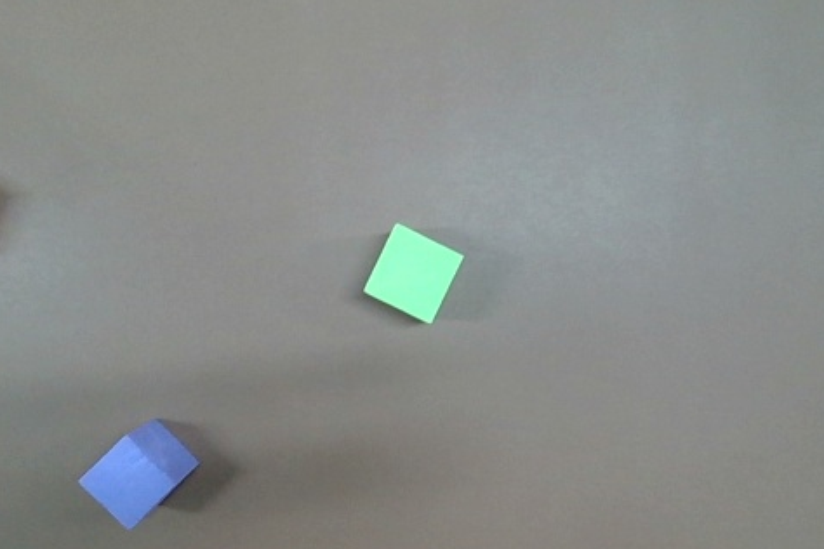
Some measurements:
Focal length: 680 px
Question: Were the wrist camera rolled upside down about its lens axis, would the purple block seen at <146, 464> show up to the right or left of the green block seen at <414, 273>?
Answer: Right

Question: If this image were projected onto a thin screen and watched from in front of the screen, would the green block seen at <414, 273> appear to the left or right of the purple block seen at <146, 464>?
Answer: Right

